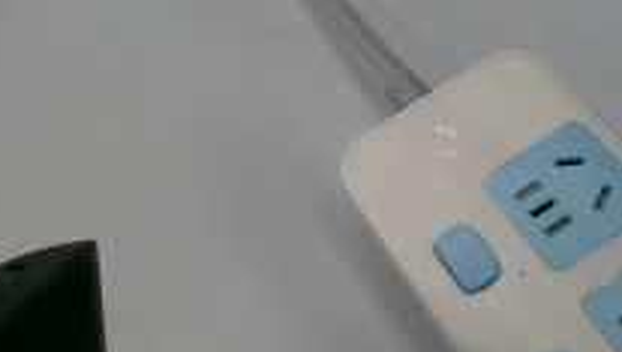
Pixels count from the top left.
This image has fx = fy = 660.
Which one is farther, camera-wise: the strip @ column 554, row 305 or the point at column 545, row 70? The point at column 545, row 70.
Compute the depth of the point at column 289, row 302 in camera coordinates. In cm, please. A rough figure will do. 21 cm.
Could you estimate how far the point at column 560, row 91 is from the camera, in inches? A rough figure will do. 7 in.
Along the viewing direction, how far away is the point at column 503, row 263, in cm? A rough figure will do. 17 cm.
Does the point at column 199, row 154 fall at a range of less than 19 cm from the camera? No.
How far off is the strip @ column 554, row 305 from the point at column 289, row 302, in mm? 84 mm.
